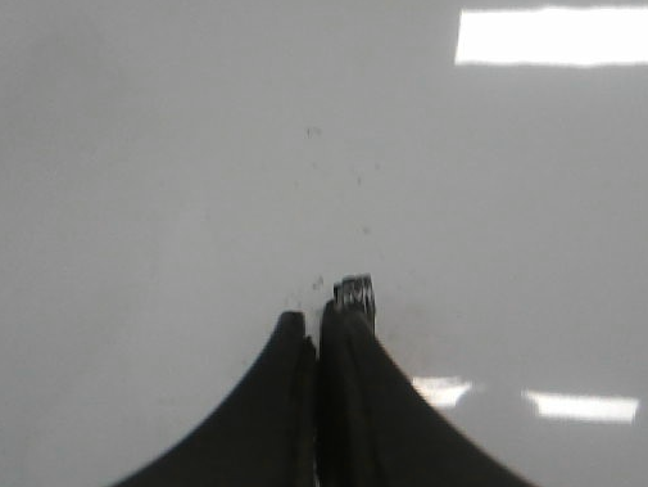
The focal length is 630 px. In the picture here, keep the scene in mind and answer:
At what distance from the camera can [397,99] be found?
0.392 m

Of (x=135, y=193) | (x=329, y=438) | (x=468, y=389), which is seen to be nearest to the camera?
(x=329, y=438)

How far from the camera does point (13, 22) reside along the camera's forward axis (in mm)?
422

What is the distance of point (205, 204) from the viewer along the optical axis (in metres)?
0.381

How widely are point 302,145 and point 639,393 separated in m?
0.233

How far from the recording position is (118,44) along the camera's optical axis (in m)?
0.414

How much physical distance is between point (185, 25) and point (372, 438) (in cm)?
38.8

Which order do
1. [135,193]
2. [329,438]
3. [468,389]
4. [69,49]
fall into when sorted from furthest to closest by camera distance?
[69,49], [135,193], [468,389], [329,438]

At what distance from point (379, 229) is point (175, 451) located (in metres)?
0.302

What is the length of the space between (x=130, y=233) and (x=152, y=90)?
0.316ft

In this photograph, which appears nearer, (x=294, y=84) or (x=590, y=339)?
(x=590, y=339)

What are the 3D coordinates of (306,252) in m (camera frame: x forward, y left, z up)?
(0.369, 0.011, -0.005)

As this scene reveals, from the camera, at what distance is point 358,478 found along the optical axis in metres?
0.077

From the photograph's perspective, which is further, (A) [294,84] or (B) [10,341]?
(A) [294,84]

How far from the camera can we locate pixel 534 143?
37.9 cm

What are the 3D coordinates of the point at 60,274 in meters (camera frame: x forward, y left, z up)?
(0.374, 0.155, -0.018)

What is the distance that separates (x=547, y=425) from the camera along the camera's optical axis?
337mm

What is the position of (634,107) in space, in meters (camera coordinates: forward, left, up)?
(0.380, -0.188, 0.082)

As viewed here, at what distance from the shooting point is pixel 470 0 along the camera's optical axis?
40.7cm

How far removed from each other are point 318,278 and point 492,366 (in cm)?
10.7

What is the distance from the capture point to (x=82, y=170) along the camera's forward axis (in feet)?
1.284

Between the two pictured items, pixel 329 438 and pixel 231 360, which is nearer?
pixel 329 438

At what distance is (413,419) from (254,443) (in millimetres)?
22
